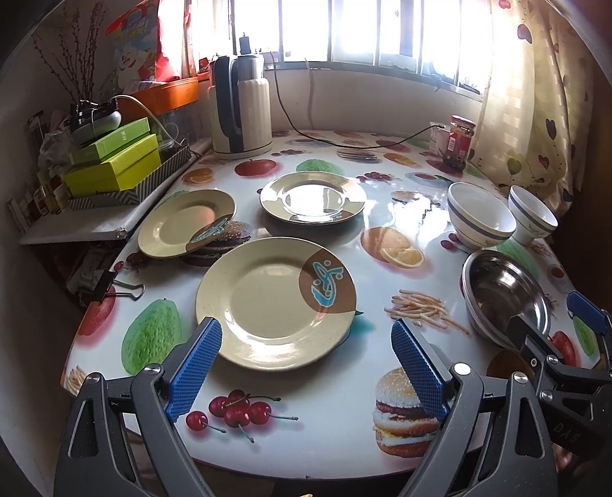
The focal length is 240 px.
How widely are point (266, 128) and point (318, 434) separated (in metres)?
0.545

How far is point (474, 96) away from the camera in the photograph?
0.492 metres

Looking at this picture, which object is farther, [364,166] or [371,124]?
[371,124]

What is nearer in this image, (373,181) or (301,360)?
(301,360)

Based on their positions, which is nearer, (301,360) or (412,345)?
(412,345)

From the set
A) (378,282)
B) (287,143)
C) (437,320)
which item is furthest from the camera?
(287,143)

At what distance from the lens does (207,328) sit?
0.097 m

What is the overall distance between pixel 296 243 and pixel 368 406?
0.588 feet

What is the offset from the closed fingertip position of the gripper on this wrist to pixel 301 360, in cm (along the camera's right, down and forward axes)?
(-0.2, 4.4, 3.5)

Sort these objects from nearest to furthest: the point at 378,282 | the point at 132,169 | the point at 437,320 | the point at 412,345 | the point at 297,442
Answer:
the point at 412,345, the point at 297,442, the point at 437,320, the point at 378,282, the point at 132,169

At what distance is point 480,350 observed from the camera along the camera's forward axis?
16.8 centimetres

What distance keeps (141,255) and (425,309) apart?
355 millimetres

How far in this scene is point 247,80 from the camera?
370 millimetres

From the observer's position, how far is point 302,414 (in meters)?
0.146

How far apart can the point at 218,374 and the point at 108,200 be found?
45.3 cm

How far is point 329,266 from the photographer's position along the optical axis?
23.6 cm

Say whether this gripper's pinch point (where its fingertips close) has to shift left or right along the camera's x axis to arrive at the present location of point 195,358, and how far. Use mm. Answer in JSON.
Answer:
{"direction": "left", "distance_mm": 43}

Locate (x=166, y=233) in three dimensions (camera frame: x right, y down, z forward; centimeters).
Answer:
(-19.0, -3.2, 28.5)

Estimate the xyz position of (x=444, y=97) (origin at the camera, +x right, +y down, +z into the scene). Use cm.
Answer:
(44.9, -50.9, 52.3)

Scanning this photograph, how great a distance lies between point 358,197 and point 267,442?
309 mm

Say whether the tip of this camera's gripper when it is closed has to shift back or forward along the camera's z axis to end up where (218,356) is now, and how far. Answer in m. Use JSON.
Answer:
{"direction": "forward", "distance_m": 0.049}

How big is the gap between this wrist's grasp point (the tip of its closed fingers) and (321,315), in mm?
76

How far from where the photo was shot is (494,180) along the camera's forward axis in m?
0.520

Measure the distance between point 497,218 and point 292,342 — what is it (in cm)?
31.9

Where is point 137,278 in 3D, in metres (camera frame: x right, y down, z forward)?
(-0.207, 0.028, 0.238)

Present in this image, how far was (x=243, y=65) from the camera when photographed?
1.140ft

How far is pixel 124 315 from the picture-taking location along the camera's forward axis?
200mm
